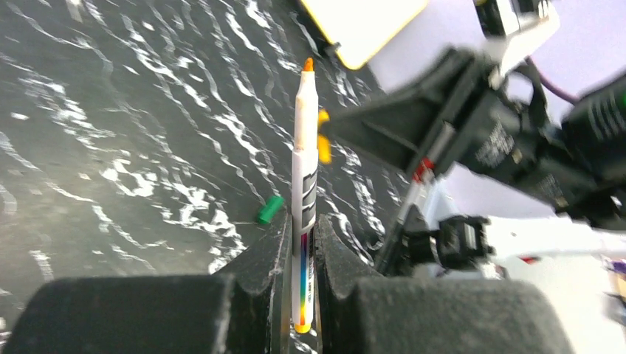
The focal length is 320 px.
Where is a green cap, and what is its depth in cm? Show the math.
Position in the image: (274, 202)
Edges: (259, 223), (279, 196)
Size in pixels = sqrt((279 - 259)^2 + (223 - 196)^2) = 34 px
True size ≈ 4.2 cm
Distance from the camera = focal length * true size / size in pixels = 320 * 4.2 / 34 = 39.5 cm
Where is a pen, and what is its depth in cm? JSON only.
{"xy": [305, 133], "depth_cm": 11.4}
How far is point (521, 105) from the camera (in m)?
0.237
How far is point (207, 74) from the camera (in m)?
0.371
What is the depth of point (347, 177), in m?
0.521
